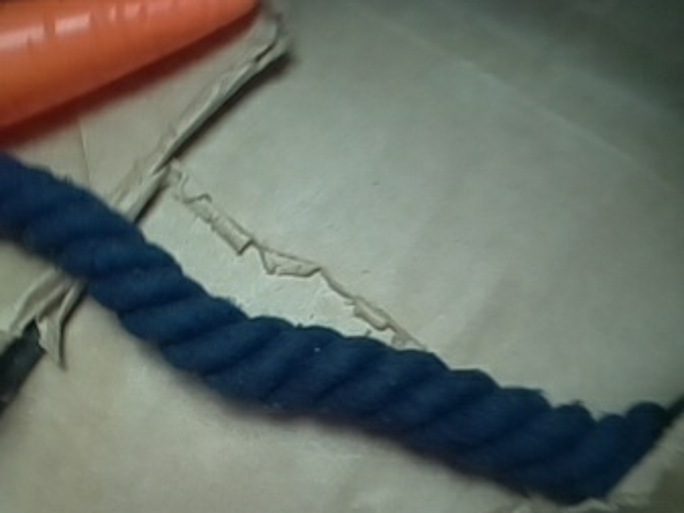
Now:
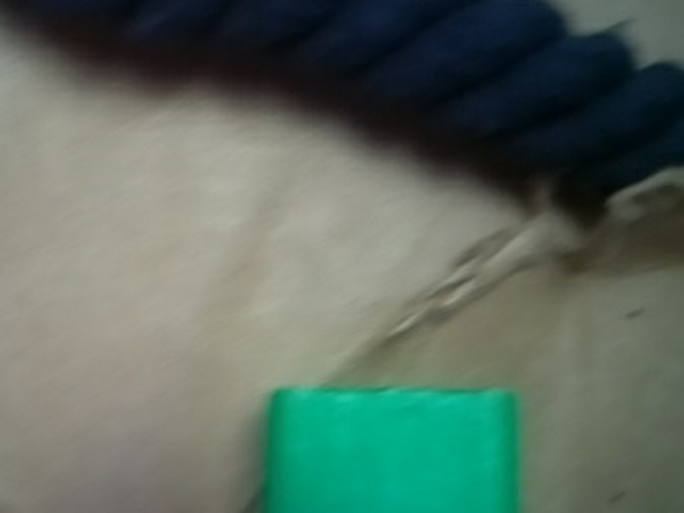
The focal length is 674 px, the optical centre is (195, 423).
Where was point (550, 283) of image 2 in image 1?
out of view
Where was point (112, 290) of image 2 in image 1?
out of view
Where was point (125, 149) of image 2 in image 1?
[255, 454]
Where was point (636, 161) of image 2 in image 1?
[582, 480]
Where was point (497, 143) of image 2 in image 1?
[492, 464]
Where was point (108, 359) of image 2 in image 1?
out of view
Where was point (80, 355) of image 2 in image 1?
out of view
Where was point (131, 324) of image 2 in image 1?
out of view
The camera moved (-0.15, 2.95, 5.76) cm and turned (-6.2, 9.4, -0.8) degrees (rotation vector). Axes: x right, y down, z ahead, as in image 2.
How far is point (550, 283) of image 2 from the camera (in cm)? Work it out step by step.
Match in image 1: out of view, so can't triangulate
Estimated depth ≈ 9.6 cm
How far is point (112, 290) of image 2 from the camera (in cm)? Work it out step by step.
Match in image 1: out of view, so can't triangulate
Estimated depth ≈ 9.7 cm
